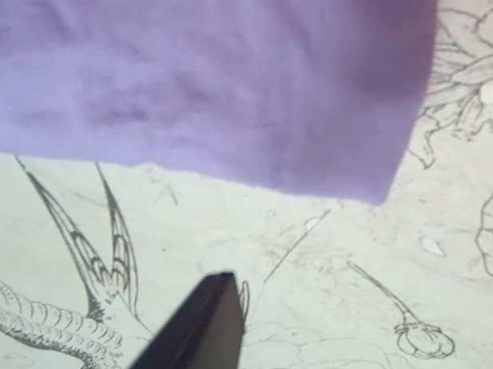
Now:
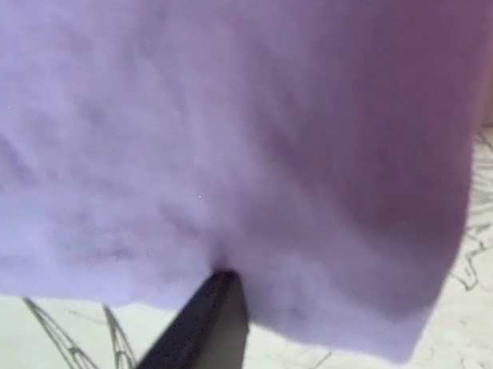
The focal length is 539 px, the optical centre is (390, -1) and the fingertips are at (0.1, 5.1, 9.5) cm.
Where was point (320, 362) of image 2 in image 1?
[297, 242]
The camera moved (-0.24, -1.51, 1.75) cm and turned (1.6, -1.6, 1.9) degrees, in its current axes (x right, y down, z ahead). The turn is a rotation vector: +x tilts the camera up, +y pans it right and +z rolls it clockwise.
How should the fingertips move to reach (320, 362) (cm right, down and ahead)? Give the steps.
Match in image 1: (297, 242)
Lens distortion: small
Without the rotation = (297, 242) rotated by (-1.6, 1.6, -1.9) degrees = (320, 262)
Shift in y = 262 - 362 = -100 px
Pixels from centre = 262 - (-1) = 263 px
Depth = (focal length * move down - pixels from centre * move ahead) / shift = (539 * (-1.51) - 263 * 1.75) / (-100) = (-813.89 - 460.25) / (-100) = -1274.14 / (-100) = 12.7 cm
Right of the camera ~ -1.6 cm
Down from the camera ~ 8.0 cm
Offset = (right, down, depth) - fingertips = (-1.6, 8.0, 12.7) - (0.1, 5.1, 9.5) = (-1.7, 2.9, 3.2) cm
Between the fingers? no
